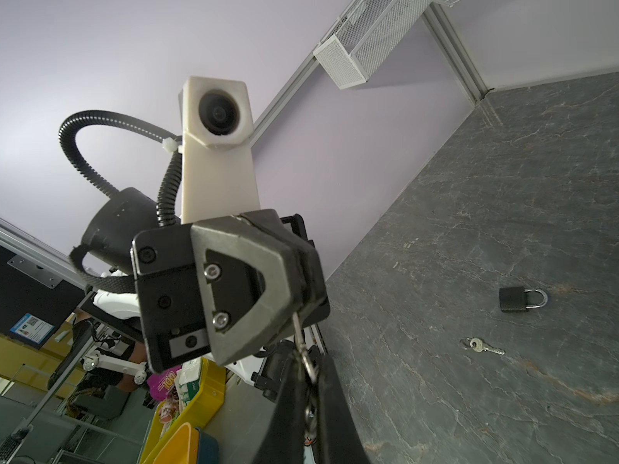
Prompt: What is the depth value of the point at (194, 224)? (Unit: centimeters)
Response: It's roughly 13.0 cm from the lens.

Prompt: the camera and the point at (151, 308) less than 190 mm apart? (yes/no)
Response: Yes

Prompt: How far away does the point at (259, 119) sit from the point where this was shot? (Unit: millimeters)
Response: Its depth is about 610 mm.

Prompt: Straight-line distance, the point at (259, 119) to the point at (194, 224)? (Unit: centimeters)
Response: Around 54.3 cm, point to point.

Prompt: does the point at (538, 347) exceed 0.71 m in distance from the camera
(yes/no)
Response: No

